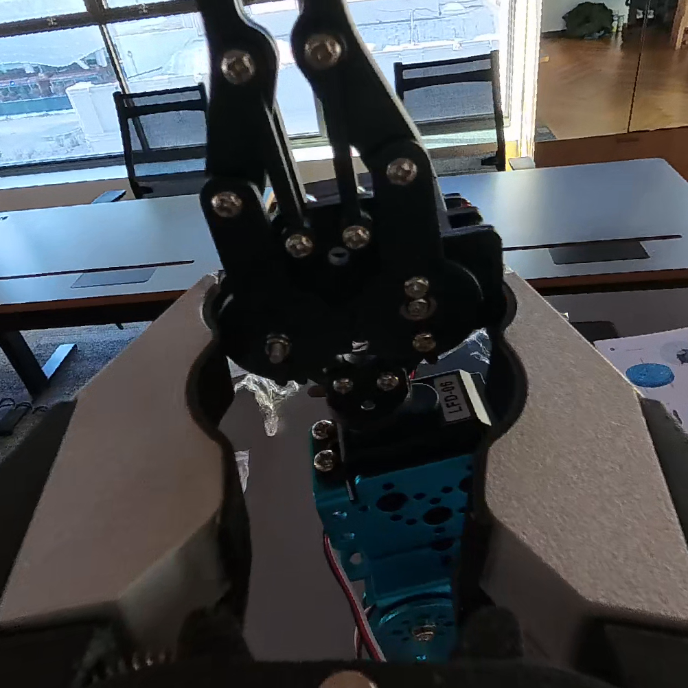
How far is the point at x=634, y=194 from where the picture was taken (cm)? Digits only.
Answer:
175
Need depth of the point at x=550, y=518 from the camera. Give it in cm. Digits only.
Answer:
7
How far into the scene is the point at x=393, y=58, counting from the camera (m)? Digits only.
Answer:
3.28
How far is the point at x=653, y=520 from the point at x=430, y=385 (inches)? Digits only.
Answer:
3
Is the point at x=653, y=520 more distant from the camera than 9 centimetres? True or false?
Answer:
false
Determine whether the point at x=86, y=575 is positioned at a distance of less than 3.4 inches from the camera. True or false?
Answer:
true
